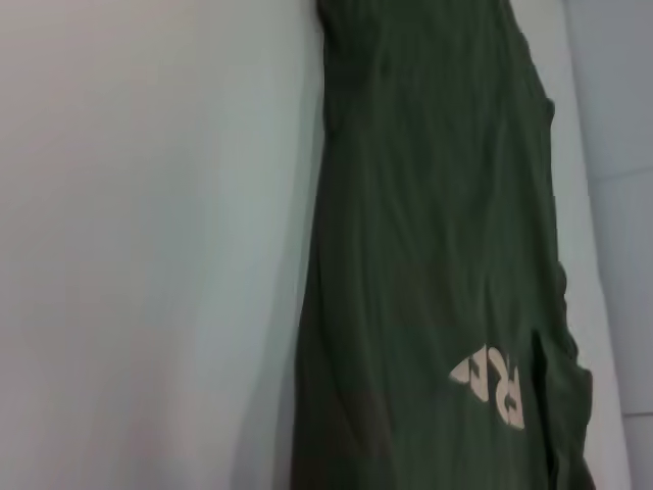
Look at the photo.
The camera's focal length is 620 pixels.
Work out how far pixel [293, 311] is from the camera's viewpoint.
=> 24.1 centimeters
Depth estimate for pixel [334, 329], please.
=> 24.3 centimeters
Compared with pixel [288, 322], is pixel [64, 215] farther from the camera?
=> no
